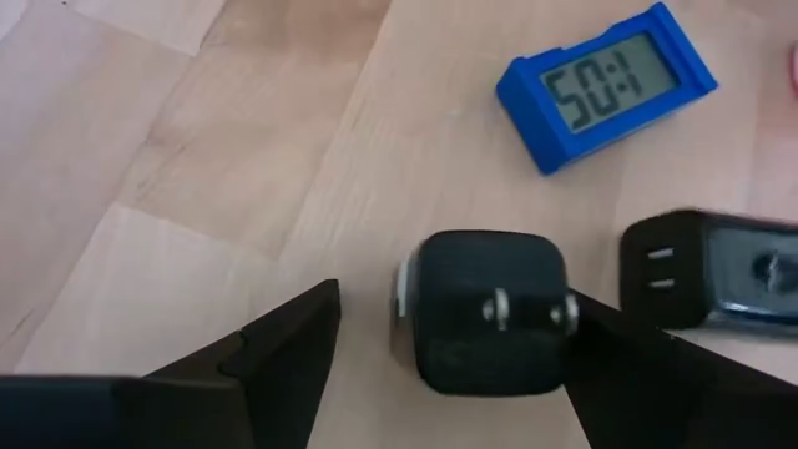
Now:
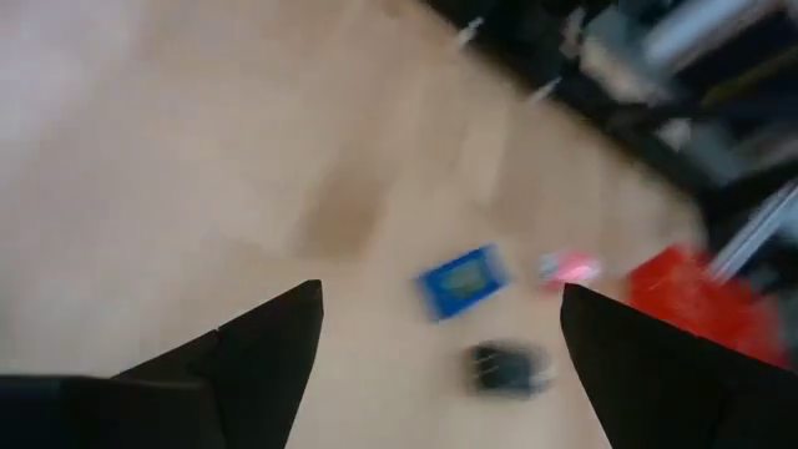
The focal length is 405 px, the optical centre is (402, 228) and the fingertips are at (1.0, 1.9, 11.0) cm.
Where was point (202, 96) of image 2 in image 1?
out of view
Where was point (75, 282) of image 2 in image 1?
out of view
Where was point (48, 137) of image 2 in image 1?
out of view
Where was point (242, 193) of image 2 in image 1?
out of view
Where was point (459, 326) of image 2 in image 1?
[597, 181]
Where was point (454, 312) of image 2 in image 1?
[586, 152]
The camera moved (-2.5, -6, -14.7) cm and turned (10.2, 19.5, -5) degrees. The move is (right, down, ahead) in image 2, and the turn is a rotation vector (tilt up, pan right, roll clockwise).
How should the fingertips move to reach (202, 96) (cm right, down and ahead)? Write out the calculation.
Match in image 1: out of view, so can't triangulate
Depth ≈ 25.6 cm
Right of the camera ≈ -12.8 cm
Down from the camera ≈ -8.4 cm
From the fingertips = (right, down, depth) - fingertips = (-12.8, -8.4, 25.6) - (1.0, 1.9, 11.0) = (-13.8, -10.3, 14.6) cm
Would the fingertips close on that exact spot? no
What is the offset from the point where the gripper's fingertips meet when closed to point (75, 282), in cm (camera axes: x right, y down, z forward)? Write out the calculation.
Match in image 1: out of view, so can't triangulate
Depth ≈ 19.1 cm
Right of the camera ≈ -15.7 cm
Down from the camera ≈ 2.6 cm
From the fingertips = (right, down, depth) - fingertips = (-15.7, 2.6, 19.1) - (1.0, 1.9, 11.0) = (-16.7, 0.7, 8.1) cm
Would the fingertips close on that exact spot? no
